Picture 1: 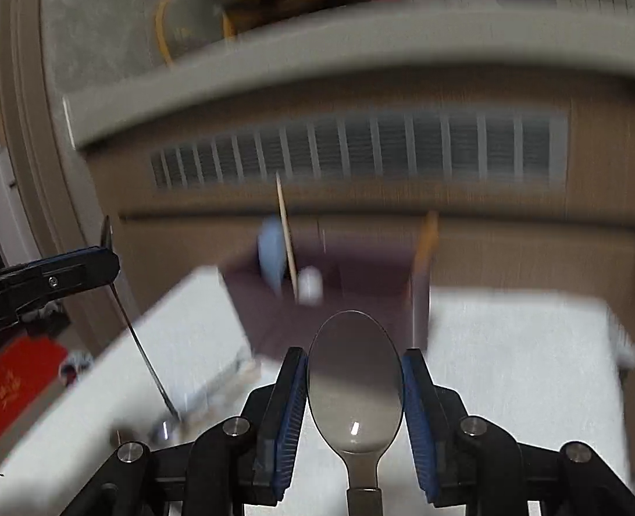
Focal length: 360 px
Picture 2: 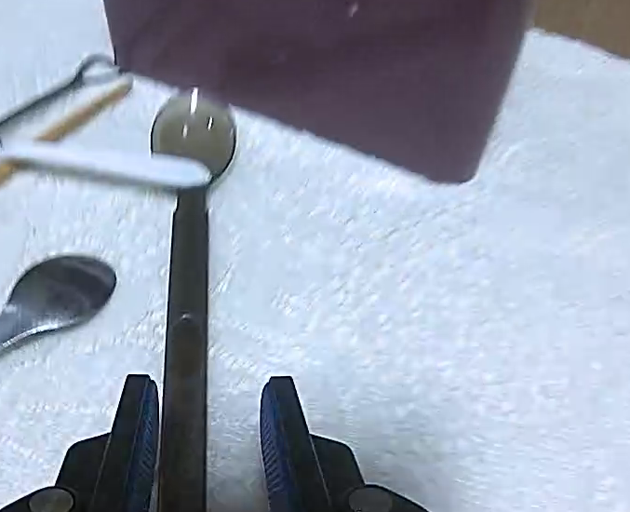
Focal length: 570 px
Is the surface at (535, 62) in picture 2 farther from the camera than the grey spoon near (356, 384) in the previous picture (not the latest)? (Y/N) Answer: Y
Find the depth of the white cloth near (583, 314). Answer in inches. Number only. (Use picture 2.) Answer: 7.2
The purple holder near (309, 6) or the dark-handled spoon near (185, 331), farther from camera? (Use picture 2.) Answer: purple holder
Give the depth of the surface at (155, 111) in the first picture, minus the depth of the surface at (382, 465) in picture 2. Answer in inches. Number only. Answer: 12.0
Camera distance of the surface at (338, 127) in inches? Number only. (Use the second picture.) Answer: 8.7
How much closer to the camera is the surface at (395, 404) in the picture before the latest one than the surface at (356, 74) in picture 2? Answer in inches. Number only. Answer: 3.8
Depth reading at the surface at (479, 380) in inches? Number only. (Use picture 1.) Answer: 11.2
